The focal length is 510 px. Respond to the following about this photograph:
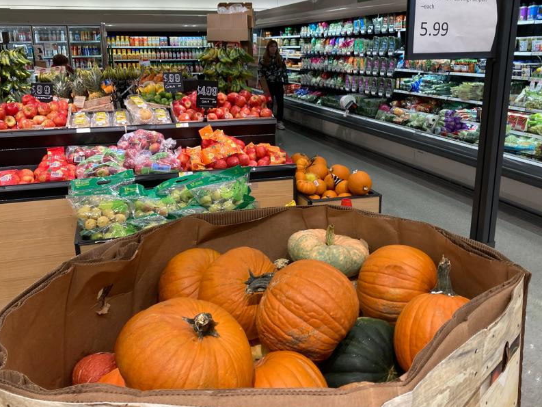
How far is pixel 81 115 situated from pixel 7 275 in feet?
4.73

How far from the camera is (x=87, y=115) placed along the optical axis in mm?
4193

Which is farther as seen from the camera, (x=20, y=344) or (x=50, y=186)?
(x=50, y=186)

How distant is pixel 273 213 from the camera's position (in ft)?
5.07

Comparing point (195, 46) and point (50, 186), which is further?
point (195, 46)

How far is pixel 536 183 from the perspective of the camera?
4.37 m

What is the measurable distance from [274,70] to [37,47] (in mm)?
4886

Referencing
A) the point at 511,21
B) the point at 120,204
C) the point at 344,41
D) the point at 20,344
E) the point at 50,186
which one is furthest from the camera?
the point at 344,41

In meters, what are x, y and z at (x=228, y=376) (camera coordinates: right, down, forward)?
(-0.08, 0.33, 0.96)

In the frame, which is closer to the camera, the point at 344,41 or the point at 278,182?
the point at 278,182

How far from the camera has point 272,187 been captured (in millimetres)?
3805

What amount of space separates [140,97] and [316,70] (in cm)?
648

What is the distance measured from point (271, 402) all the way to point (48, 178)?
302cm

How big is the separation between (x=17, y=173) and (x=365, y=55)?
6.37m

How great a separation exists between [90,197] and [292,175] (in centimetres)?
181

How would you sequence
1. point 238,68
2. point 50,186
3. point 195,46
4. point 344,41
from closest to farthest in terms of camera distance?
point 50,186
point 238,68
point 344,41
point 195,46

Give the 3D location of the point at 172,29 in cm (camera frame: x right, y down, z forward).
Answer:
(-214, -377, 1106)

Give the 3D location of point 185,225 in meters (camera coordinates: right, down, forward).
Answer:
(-0.24, 0.06, 1.45)

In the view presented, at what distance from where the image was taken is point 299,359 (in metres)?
1.06

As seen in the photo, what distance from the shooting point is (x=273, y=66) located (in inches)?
380

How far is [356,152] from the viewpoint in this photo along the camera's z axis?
25.9 ft

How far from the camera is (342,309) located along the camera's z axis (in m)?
1.13

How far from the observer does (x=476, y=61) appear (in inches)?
230
